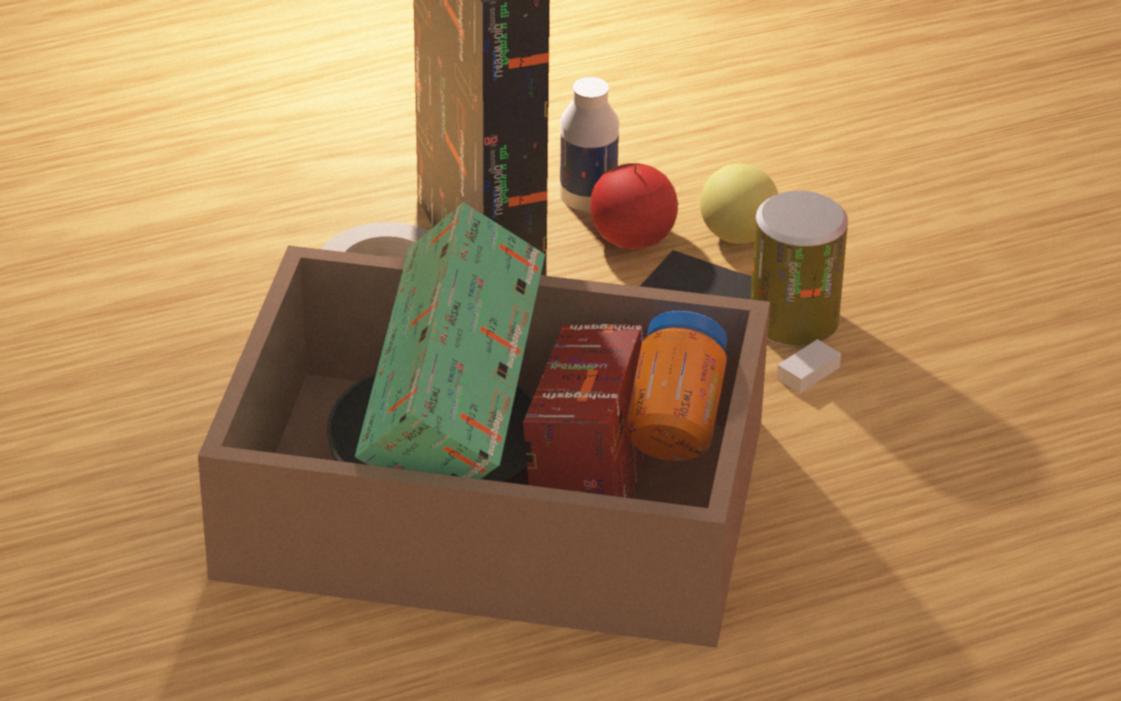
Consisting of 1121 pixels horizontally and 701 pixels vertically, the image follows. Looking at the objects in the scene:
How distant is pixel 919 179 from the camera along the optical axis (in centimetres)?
259.0

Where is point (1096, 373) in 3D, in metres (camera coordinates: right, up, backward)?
(0.435, -0.019, -2.377)

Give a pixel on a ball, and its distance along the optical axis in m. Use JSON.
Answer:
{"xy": [735, 201], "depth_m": 2.465}

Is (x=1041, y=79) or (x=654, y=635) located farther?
(x=1041, y=79)

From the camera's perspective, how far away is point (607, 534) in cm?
207.2

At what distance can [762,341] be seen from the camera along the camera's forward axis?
2.213 m

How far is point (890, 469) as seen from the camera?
2280 mm

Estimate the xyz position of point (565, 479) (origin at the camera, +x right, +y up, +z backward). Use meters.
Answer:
(0.004, -0.094, -2.131)

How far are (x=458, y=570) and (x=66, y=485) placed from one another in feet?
1.108

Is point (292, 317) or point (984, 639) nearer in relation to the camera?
point (984, 639)

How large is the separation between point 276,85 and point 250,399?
23.27 inches

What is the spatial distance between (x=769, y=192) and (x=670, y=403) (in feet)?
1.265

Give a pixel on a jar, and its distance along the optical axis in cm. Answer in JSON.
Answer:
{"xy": [677, 386], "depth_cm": 215.1}

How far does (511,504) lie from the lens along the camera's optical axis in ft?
6.795

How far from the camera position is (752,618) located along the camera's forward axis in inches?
84.48

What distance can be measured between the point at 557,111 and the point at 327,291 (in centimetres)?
44.2

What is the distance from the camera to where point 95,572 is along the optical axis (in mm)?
2175

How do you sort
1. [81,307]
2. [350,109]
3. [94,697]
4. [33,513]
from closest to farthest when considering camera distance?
[94,697] → [33,513] → [81,307] → [350,109]

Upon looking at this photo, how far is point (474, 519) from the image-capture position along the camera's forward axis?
208.6 centimetres
